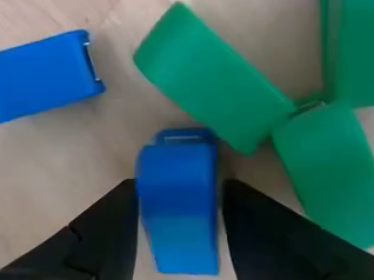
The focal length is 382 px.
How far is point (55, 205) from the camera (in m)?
0.12
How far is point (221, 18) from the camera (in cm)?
9.8
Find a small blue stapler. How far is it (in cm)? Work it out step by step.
Location: (178, 202)
Edges: (176, 130), (176, 273)
Size in the image = 273 - 130 = 143 px
True size ≈ 3.7 cm
Depth = focal length · true size / size in the image = 382 · 3.7 / 143 = 9.9 cm
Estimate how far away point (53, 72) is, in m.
0.09
